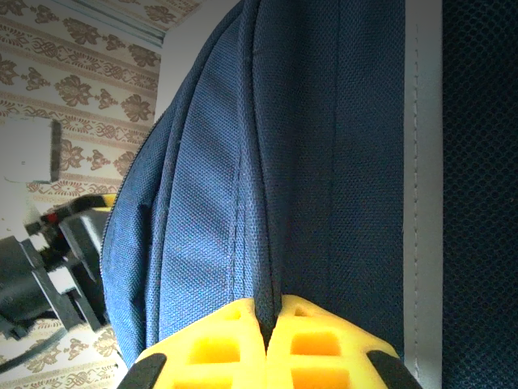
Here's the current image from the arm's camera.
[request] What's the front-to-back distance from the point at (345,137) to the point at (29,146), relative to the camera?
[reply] 3.5 inches
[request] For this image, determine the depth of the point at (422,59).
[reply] 3.6 inches
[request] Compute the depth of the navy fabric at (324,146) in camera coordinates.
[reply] 4.0 inches
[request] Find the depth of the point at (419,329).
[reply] 3.5 inches
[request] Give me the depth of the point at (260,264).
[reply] 3.2 inches
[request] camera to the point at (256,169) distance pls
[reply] 3.4 inches
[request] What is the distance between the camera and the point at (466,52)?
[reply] 3.5 inches
